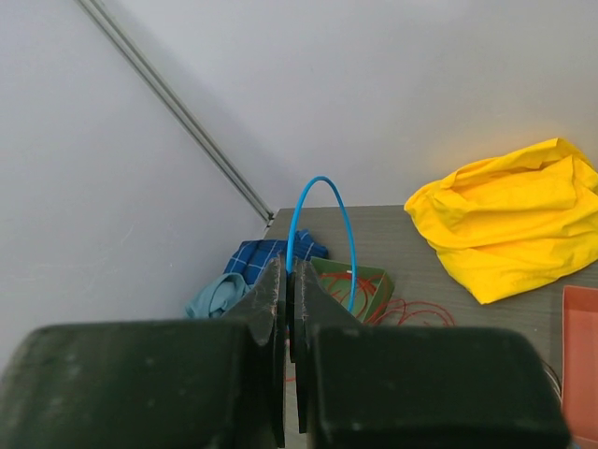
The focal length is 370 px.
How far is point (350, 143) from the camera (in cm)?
77.3
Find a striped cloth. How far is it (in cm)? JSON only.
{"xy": [254, 254], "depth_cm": 91.8}
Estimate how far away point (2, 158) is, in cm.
63.4
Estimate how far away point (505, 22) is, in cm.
48.4
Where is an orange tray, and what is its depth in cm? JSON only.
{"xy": [580, 299], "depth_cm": 52.5}
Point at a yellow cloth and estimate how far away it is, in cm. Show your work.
Pixel: (509, 222)
Edge pixels: (490, 159), (533, 288)
Apparent size = √((533 - 490)² + (288 - 159)²) = 136 px
Real size ≈ 22.0 cm
Depth = focal length · real size / apparent size = 370 · 22.0 / 136 = 59.9 cm
